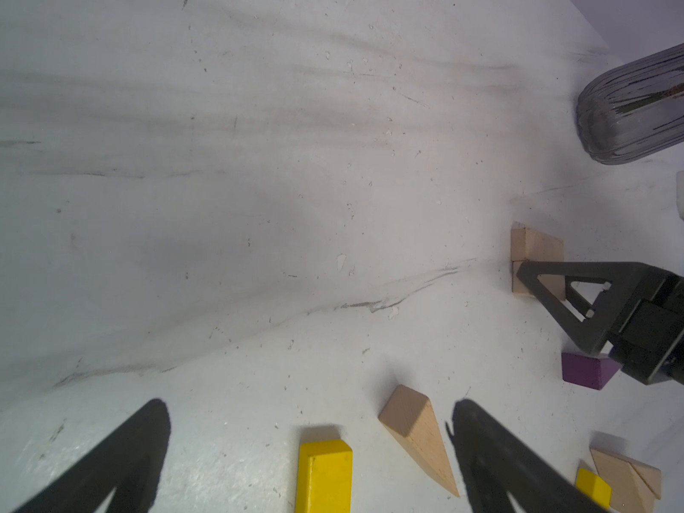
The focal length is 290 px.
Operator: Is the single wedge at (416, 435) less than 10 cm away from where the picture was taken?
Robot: No.
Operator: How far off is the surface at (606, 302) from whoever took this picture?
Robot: ~23.2 cm.
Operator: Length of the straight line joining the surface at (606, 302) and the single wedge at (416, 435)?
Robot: ~17.3 cm.
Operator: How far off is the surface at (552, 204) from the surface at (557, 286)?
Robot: ~9.3 cm.
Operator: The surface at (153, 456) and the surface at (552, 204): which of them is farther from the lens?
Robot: The surface at (552, 204).
